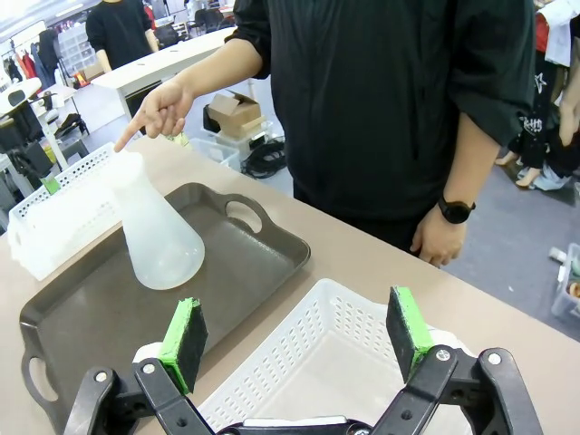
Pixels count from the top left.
I want the one farther from the camera, the spot at pixel (53, 15) or the spot at pixel (394, 87). Tell me briefly. -> Farther: the spot at pixel (53, 15)
distance camera the spot at pixel (69, 107)
In mm, please. Answer in a sentence. -> Its depth is about 3600 millimeters.
The spot at pixel (517, 76) nearer to the lens than the spot at pixel (457, 229)? -> Yes
What's the camera's distance to the spot at pixel (420, 104), in mm? Tell me briefly. -> Somewhere near 399 millimeters.
does the spot at pixel (479, 381) exceed 200 millimeters in distance from the camera -> No
What distance separates the spot at pixel (479, 381) from the spot at pixel (420, 104), in mm? Tell me briefly. -> Roughly 403 millimeters.
Checking: how far is the spot at pixel (53, 15) from the spot at pixel (517, 76), in mm? Answer in a sentence. -> I'd say 7113 millimeters.
